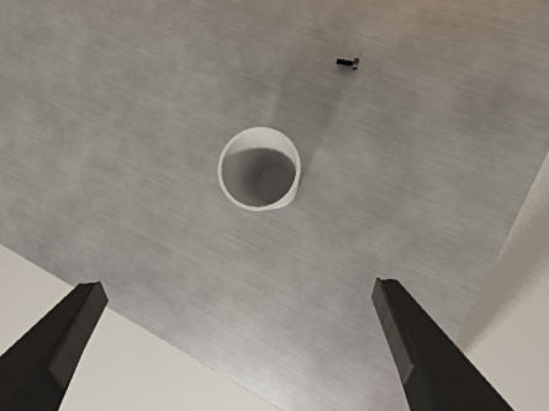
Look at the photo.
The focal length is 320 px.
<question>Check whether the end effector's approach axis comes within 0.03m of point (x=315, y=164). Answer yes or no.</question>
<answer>No.</answer>
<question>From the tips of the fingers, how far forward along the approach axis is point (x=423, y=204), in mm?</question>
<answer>175mm.</answer>
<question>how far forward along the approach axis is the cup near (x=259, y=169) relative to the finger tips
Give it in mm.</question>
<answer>214mm.</answer>
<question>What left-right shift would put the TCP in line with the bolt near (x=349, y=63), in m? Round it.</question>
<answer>0.10m to the right.</answer>
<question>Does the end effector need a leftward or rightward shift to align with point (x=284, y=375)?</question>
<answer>Right.</answer>
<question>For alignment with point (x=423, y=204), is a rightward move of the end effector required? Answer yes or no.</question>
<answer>Yes.</answer>
